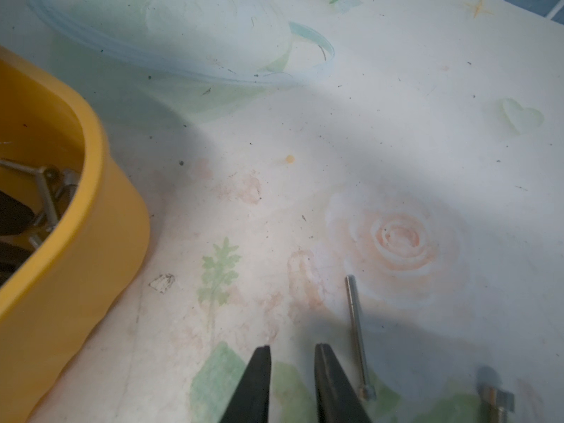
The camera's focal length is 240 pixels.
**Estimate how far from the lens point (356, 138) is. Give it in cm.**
17.8 centimeters

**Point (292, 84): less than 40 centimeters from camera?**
yes

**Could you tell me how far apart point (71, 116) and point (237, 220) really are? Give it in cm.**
8.7 centimeters

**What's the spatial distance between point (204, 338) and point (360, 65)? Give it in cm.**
22.8 centimeters

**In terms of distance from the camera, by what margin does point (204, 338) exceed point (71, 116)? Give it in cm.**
2.0 centimeters

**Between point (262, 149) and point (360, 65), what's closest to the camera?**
point (262, 149)

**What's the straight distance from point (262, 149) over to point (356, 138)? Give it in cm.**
7.0 centimeters

